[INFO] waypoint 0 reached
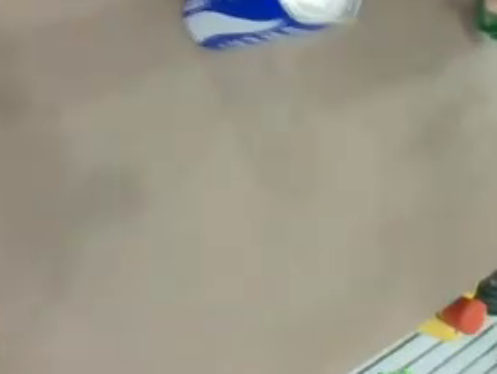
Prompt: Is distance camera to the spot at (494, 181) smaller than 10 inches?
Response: no

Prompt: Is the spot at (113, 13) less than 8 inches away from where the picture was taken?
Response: no

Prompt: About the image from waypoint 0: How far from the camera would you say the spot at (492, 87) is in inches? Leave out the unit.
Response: 22.8

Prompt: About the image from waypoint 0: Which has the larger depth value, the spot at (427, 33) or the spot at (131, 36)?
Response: spot at (427, 33)

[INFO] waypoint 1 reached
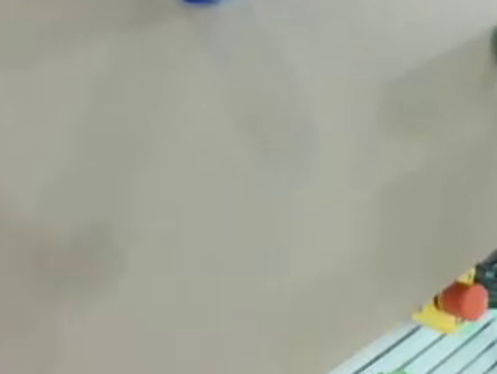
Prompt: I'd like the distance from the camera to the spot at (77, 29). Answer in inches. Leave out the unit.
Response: 14.7

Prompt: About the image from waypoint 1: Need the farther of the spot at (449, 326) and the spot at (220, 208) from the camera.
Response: spot at (449, 326)

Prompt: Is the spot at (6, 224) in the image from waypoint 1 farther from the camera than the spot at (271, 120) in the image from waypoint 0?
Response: no

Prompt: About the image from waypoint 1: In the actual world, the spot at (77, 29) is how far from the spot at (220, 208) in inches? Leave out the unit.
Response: 5.8

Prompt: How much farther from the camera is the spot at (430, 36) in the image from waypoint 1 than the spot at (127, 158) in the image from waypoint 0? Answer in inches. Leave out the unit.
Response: 4.6

